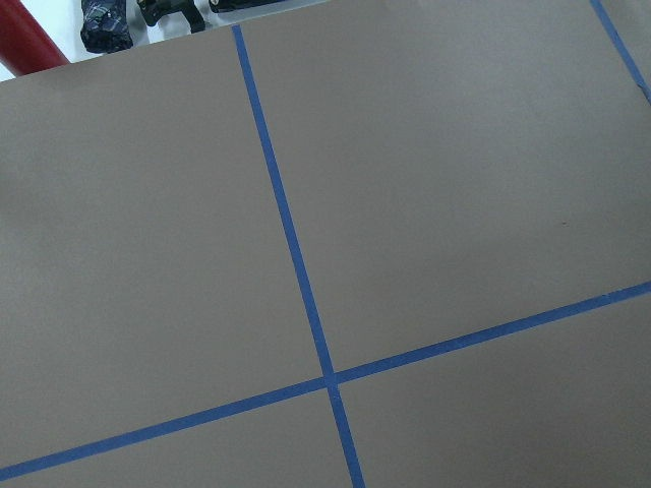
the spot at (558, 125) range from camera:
49.1cm
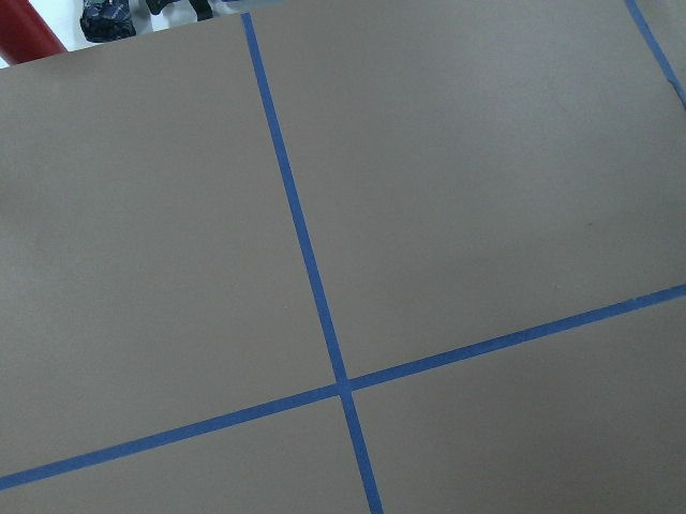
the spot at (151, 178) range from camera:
48.1cm
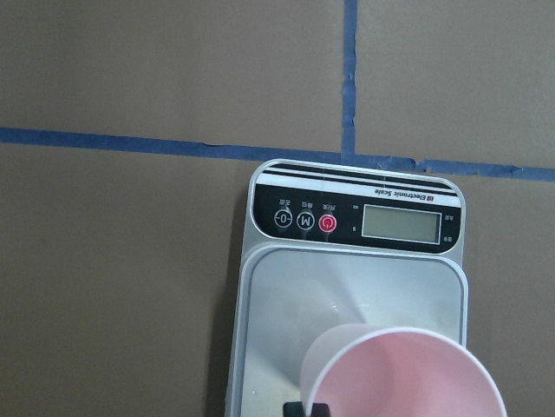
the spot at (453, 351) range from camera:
21.4cm
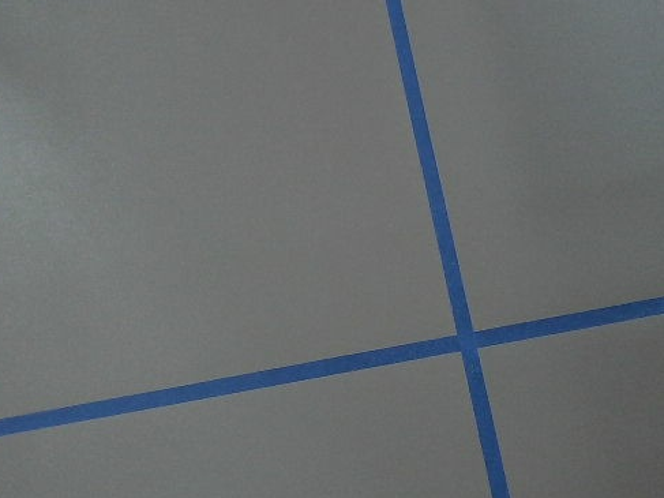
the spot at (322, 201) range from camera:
41.0cm
